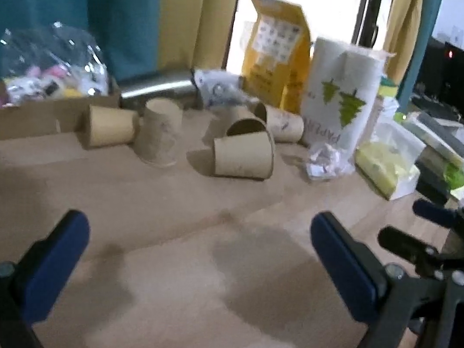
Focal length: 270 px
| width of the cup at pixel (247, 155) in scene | 8.6 centimetres |
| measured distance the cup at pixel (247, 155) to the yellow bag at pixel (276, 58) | 24.6 centimetres |
